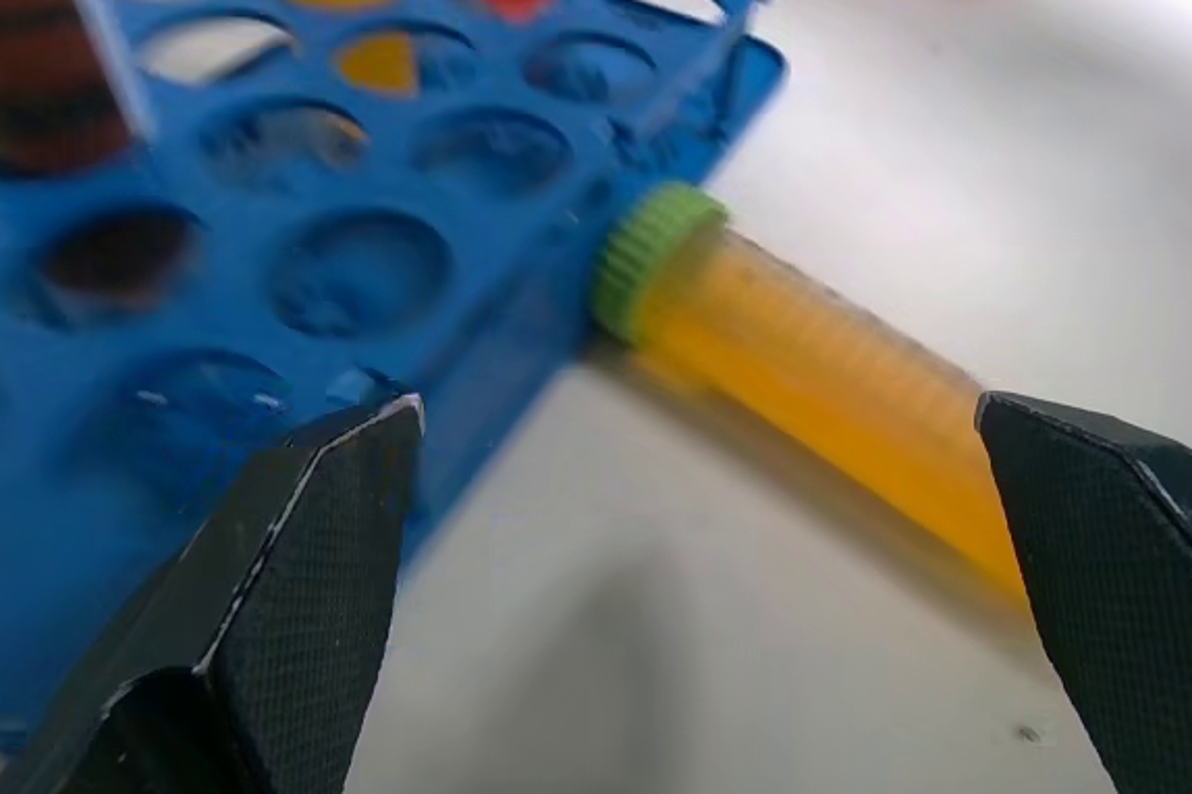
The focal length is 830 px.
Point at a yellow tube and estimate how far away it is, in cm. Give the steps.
Pixel: (711, 306)
Endpoints: (801, 441), (882, 323)
Apparent span = sqrt((882 - 801)^2 + (441 - 323)^2) = 143 px
Physical span: about 2.7 cm
Distance from the camera = focal length * physical span / apparent span = 830 * 2.7 / 143 = 15.7 cm
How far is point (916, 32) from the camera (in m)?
0.28
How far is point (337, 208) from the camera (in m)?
0.13
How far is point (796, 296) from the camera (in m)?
0.16
